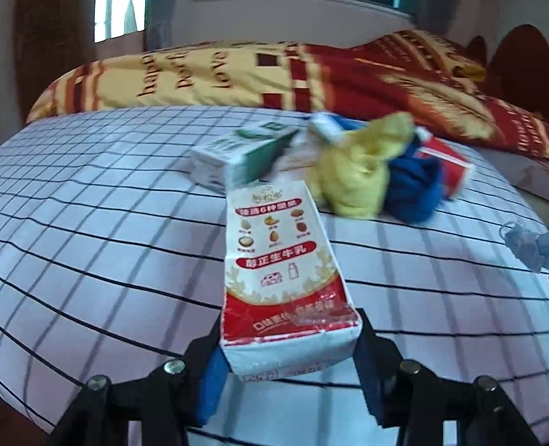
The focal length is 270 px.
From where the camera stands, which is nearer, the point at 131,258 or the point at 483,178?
the point at 131,258

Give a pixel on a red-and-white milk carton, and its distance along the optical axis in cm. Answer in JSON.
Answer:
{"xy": [283, 271], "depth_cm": 10.9}

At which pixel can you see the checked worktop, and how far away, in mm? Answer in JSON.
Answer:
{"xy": [76, 227], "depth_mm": 207}

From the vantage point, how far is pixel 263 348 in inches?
3.37

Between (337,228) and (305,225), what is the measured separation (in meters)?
0.10

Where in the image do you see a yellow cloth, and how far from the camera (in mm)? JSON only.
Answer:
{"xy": [357, 173], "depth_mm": 200}

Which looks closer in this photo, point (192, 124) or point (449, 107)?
point (192, 124)

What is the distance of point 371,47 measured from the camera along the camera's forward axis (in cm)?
137.2

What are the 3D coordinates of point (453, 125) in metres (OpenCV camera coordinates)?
(0.381, -0.220, 0.468)

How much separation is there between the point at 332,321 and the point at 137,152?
343mm

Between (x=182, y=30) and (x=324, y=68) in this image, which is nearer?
(x=324, y=68)

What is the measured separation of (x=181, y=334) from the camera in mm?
141

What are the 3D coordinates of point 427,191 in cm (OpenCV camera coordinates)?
(13.1, -3.0, 20.8)

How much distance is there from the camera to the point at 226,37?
1601 mm

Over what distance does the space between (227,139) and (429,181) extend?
19.7cm

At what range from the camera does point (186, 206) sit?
237 mm

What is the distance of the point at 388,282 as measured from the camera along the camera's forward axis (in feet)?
0.59

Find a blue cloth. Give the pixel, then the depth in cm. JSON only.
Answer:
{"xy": [415, 187], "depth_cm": 21.2}

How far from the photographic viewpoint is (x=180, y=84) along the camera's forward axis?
510 mm

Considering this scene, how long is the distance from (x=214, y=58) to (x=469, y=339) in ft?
2.00

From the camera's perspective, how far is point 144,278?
0.559 feet

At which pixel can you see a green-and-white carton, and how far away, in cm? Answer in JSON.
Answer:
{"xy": [237, 156], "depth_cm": 23.8}
